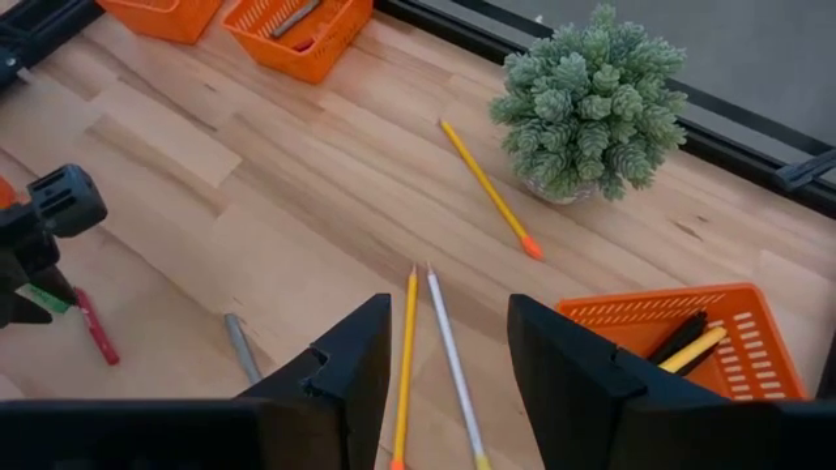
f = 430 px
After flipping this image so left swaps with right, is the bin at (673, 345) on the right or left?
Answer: Left
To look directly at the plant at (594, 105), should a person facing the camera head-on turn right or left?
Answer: Left
